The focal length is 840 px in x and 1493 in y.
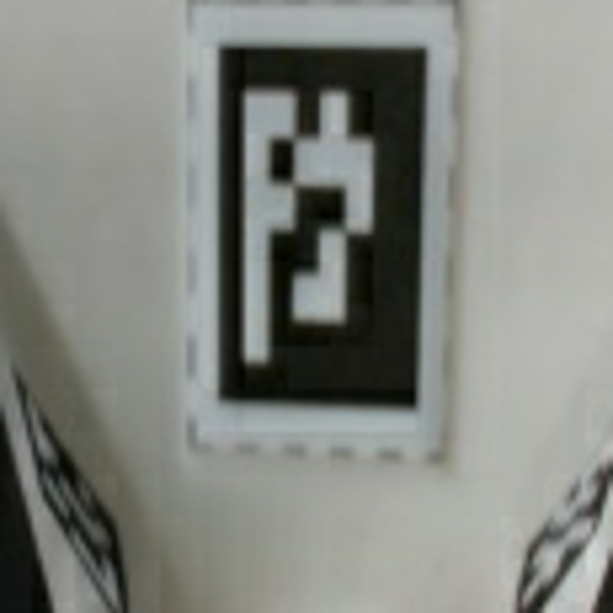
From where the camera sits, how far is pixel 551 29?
0.070 meters

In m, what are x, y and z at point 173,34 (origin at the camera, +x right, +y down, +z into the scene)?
(-0.011, -0.013, 0.070)

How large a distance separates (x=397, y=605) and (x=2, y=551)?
146 millimetres

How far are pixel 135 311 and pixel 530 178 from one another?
0.113ft

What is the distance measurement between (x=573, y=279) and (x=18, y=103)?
1.90 inches

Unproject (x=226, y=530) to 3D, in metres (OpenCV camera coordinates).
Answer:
(-0.007, 0.012, 0.076)

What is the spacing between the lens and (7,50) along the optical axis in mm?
71

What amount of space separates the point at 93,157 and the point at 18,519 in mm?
142

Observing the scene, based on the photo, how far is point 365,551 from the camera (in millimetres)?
77

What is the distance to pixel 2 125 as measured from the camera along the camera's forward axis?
2.82 inches

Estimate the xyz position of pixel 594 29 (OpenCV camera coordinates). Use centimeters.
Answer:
(2.3, -1.3, 7.0)

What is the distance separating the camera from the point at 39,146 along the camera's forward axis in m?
0.072

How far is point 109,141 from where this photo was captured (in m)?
0.071

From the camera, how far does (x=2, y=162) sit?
0.072m

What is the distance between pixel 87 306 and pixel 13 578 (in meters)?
0.141

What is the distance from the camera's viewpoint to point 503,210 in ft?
0.237

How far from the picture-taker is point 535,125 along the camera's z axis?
0.233ft
